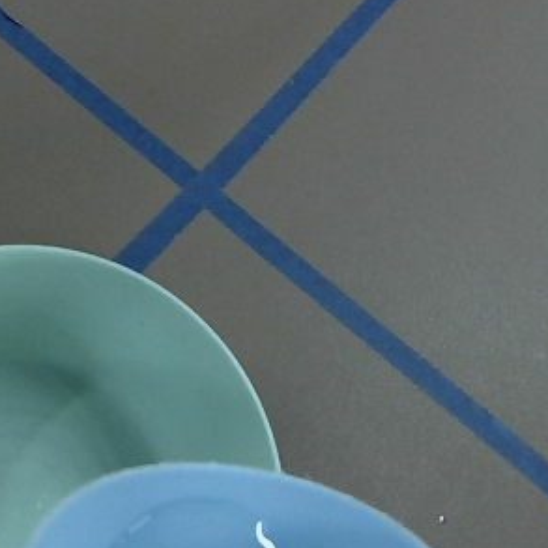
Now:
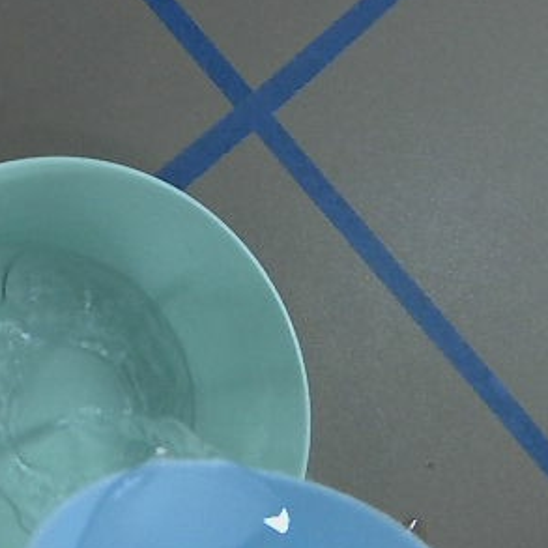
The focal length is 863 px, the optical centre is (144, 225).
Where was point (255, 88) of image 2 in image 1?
[200, 169]
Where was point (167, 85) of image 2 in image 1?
[112, 177]
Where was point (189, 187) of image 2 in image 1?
[145, 270]
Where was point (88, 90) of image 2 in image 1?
[35, 193]
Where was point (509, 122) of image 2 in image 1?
[465, 166]
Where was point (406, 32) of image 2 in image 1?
[345, 97]
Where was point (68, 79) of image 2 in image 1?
[14, 185]
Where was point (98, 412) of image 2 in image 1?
hidden
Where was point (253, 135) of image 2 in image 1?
[204, 212]
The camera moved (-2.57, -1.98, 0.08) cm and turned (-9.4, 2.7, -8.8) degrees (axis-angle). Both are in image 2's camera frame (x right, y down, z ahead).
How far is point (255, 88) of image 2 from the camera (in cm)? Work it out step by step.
Same point in image 1: (200, 169)
Lens distortion: small
Corrected for the turn = (200, 169) rotated by (9.4, -2.7, 8.8) degrees = (179, 31)
Disparity in x = 179 - 255 = -76 px
Pixels from centre = 179 - 144 = 35 px
Depth = (focal length · move right - pixels from centre · move ahead) / disparity = (863 · (-2.57) - 35 · 0.08) / (-76) = (-2217.91 - 2.8) / (-76) = -2220.71 / (-76) = 29.2 cm
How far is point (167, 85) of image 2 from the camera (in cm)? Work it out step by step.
Same point in image 1: (112, 177)
Lens distortion: small
Corrected for the turn = (112, 177) rotated by (9.4, -2.7, 8.8) degrees = (89, 25)
Disparity in x = 89 - 167 = -78 px
Pixels from centre = 89 - 144 = -55 px
Depth = (focal length · move right - pixels from centre · move ahead) / disparity = (863 · (-2.57) - (-55) · 0.08) / (-78) = (-2217.91 - (-4.4)) / (-78) = -2213.51 / (-78) = 28.4 cm
